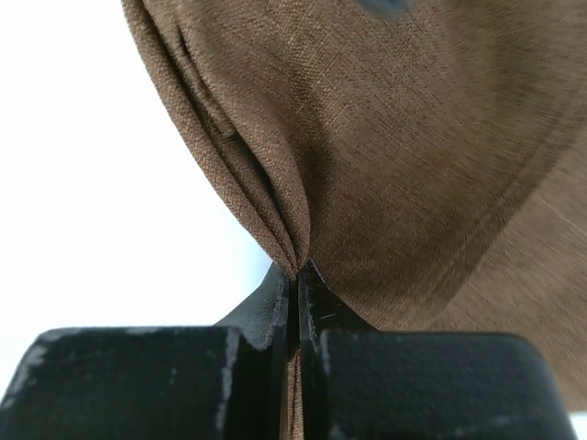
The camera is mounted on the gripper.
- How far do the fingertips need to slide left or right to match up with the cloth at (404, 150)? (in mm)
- Right 47 mm
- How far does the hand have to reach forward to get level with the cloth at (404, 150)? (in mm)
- About 37 mm
